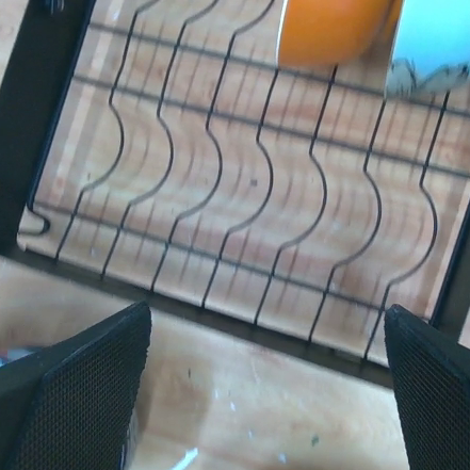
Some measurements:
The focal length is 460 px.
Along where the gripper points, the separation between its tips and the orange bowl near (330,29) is 15.1 cm.
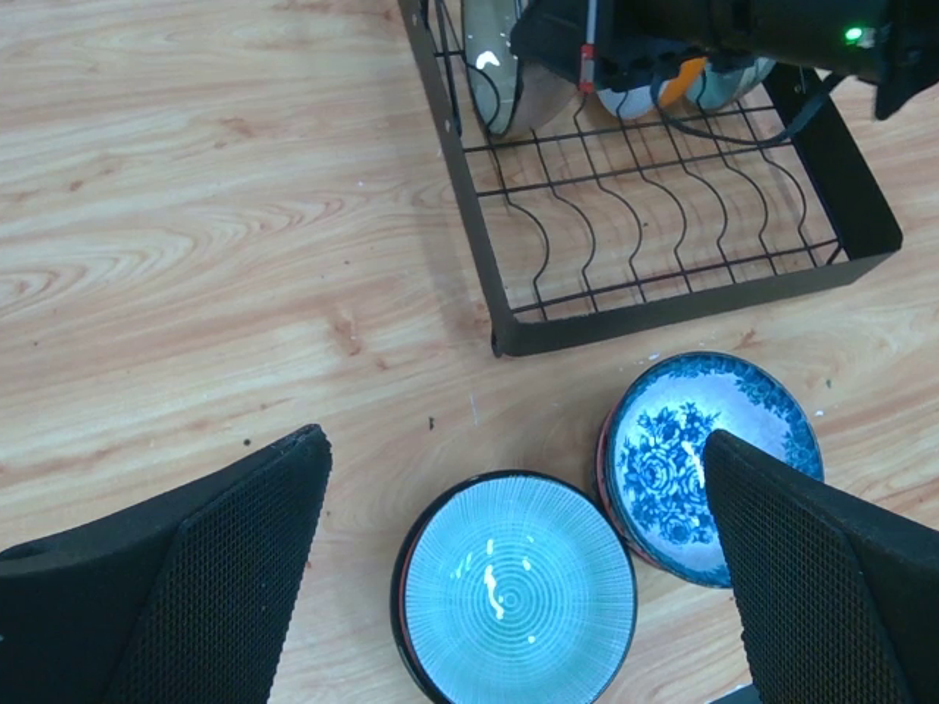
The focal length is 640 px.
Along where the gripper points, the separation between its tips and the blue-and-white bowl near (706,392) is 13.5 cm.
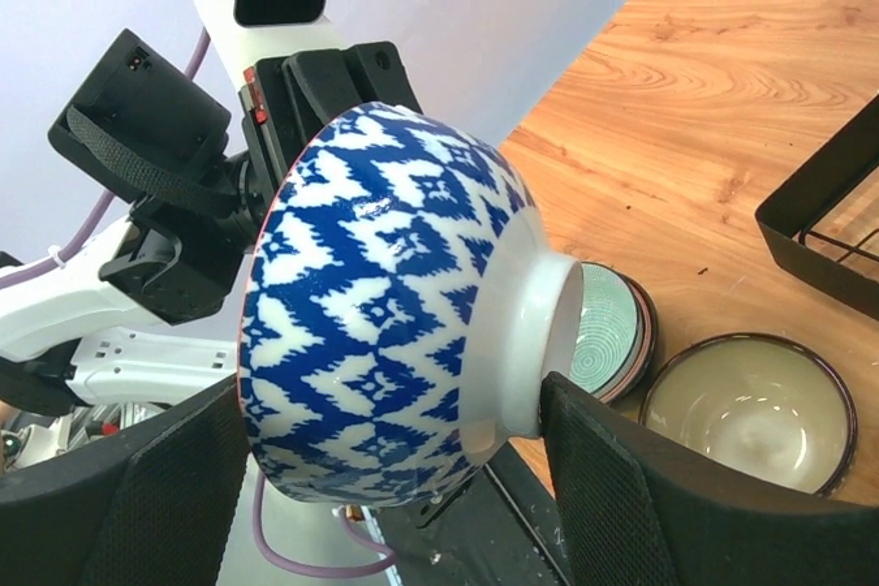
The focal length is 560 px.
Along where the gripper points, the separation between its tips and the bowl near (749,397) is 10.7 cm.
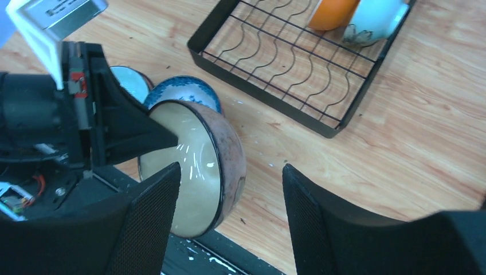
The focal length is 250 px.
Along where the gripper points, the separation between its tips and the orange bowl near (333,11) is 31.6 cm.
